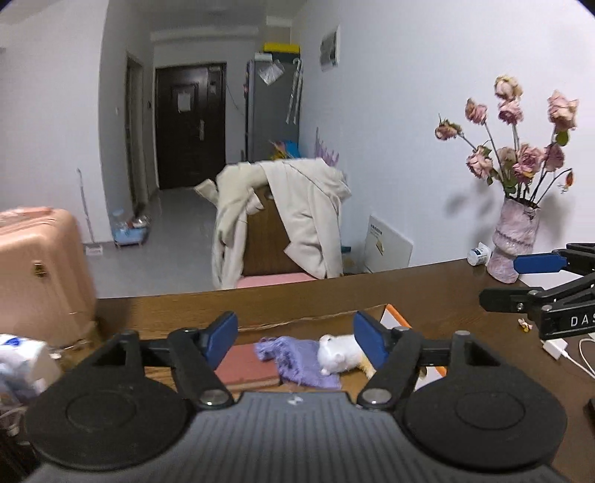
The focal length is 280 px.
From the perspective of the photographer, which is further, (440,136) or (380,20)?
(380,20)

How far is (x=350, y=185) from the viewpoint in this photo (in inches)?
72.67

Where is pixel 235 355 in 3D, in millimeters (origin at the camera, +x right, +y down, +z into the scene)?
(-93, 162, 393)

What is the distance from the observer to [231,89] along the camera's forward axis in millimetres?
3895

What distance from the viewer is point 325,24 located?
180.2 centimetres

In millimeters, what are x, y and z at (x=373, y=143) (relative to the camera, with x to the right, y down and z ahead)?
(451, -610, 1495)

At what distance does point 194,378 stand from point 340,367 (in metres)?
0.354

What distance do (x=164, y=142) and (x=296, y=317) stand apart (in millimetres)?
4474

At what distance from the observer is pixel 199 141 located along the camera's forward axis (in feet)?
13.587

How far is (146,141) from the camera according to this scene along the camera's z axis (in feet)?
11.693

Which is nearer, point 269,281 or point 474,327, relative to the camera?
point 474,327

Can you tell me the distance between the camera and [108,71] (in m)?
1.821

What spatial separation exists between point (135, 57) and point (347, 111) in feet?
9.597

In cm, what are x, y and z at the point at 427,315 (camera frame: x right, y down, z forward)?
(28.0, 14.5, 53.8)

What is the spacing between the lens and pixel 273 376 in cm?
36.5

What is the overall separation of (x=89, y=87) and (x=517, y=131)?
9.631 ft

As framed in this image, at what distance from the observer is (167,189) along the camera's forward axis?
432.0 centimetres

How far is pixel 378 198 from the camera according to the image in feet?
4.989

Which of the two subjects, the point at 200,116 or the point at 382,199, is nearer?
the point at 382,199

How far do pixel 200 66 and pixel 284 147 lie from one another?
2.599 meters

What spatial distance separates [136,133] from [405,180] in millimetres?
3610

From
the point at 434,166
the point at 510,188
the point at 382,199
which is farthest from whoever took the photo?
the point at 382,199

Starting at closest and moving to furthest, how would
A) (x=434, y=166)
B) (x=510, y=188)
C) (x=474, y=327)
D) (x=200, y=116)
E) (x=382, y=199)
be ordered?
(x=474, y=327)
(x=510, y=188)
(x=434, y=166)
(x=382, y=199)
(x=200, y=116)
